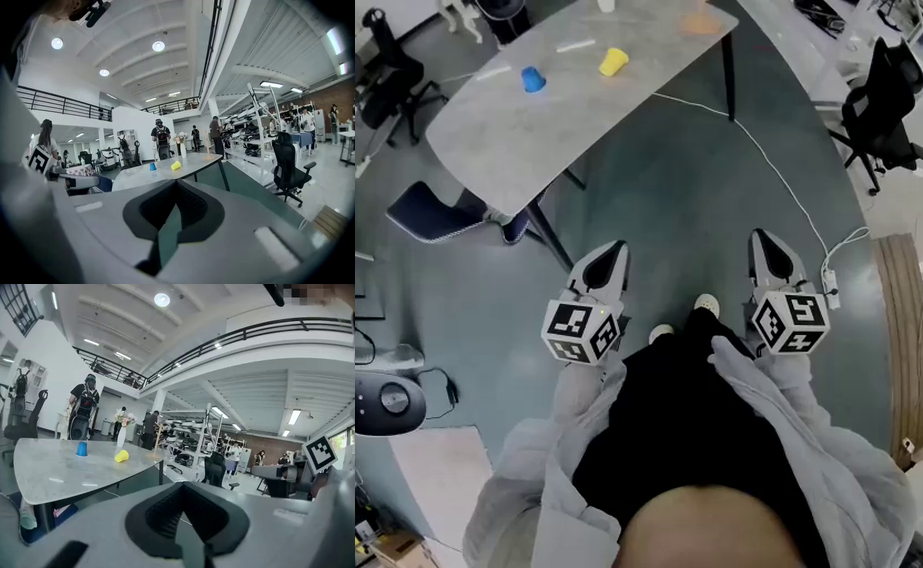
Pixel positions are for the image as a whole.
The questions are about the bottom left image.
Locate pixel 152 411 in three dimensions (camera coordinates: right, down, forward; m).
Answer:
(-0.840, -0.513, 3.429)

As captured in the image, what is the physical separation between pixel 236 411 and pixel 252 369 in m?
2.819

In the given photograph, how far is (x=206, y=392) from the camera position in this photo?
3332 mm

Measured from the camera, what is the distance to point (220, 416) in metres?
2.156

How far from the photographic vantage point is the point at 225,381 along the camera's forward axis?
2.418 meters

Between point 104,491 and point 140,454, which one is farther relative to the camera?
point 104,491

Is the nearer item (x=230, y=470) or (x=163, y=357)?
(x=230, y=470)

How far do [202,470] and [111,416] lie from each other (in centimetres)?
528.0

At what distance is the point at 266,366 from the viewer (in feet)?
4.008

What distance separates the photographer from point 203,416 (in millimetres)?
2742

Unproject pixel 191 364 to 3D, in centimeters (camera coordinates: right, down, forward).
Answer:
(32.3, -147.8, 224.7)

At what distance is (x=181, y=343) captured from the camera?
12.944ft

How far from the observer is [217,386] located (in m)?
2.753

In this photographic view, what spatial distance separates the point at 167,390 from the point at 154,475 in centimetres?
264.5

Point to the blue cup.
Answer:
(82, 450)

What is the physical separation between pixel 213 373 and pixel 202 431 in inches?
49.18

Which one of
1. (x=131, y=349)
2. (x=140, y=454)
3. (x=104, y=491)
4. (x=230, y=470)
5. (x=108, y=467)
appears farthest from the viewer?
(x=131, y=349)

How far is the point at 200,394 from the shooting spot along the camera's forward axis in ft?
11.810
